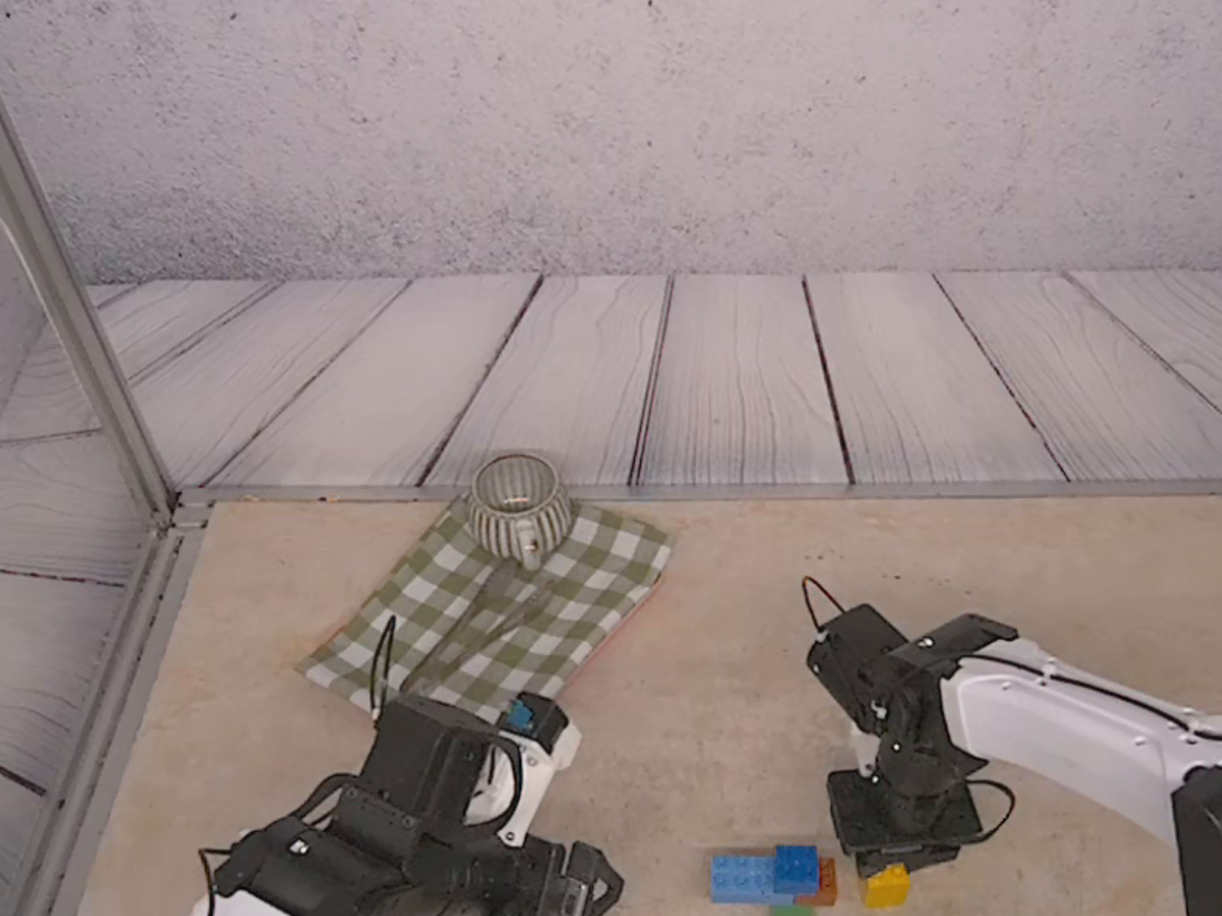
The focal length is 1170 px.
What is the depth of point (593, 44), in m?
0.925
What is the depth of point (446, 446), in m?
1.234
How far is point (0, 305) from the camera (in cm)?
99.6
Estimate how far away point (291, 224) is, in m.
1.038
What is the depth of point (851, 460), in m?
1.249
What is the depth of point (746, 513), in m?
1.226
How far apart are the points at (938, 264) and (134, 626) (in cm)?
85.4
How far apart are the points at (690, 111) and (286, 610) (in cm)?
59.5
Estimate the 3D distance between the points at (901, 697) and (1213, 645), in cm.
55.4
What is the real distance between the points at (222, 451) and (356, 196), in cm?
35.0
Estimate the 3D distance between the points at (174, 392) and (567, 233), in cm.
43.8
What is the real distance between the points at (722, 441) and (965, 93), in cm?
41.5
